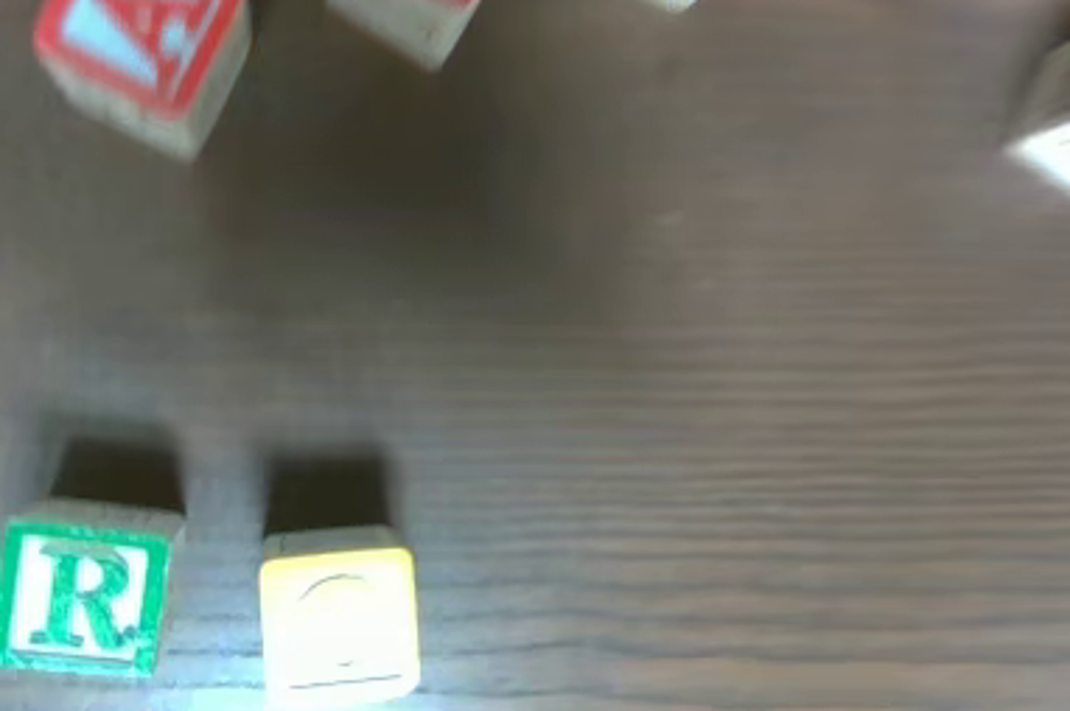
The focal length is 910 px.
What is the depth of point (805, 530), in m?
0.23
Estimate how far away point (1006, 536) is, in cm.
24.0
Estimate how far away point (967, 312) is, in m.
0.23
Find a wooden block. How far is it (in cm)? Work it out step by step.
Location: (340, 575)
Opposite edges: (263, 622), (414, 613)
Apparent size = sqrt((414 - 263)^2 + (622 - 613)^2) = 151 px
True size: about 2.9 cm
Distance = focal length * true size / apparent size = 910 * 2.9 / 151 = 17.5 cm
